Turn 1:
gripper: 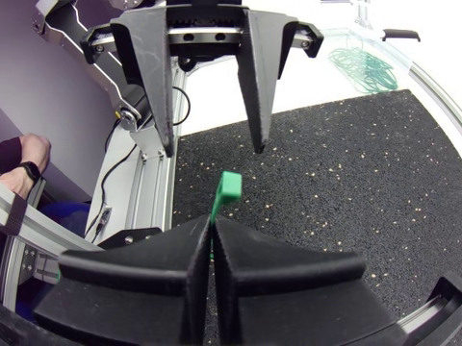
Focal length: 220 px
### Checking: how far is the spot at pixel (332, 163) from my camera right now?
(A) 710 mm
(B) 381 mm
(B)

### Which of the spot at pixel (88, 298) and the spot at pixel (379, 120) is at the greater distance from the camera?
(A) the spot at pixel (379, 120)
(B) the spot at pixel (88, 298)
(A)

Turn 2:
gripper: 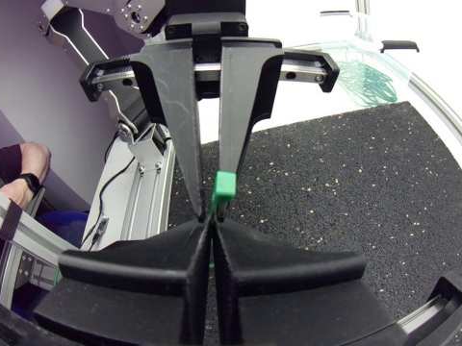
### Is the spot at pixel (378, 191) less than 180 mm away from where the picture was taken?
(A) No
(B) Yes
(A)

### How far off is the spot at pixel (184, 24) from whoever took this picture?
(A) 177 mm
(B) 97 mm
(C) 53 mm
(B)

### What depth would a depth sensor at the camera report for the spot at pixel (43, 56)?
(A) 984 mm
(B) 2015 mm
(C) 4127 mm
(A)

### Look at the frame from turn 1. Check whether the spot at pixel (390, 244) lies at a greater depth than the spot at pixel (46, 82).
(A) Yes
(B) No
(B)

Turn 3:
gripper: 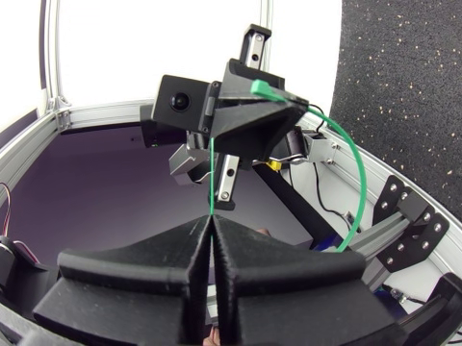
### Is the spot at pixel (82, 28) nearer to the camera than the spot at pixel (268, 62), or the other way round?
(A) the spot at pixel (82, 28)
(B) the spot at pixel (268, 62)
(A)

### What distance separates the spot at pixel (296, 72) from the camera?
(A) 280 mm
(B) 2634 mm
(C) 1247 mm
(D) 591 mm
(D)

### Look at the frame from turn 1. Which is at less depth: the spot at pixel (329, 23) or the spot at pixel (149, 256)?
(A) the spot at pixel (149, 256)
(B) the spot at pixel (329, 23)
(A)

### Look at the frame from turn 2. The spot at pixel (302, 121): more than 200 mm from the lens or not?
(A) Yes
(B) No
(A)

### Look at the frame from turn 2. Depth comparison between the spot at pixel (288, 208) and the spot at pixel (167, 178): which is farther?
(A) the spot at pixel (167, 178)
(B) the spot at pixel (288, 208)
(A)

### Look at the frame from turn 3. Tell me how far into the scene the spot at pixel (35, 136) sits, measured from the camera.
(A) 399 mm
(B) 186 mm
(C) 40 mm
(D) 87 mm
(A)

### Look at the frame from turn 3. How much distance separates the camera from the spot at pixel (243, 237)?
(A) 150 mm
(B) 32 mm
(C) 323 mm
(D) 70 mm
(D)

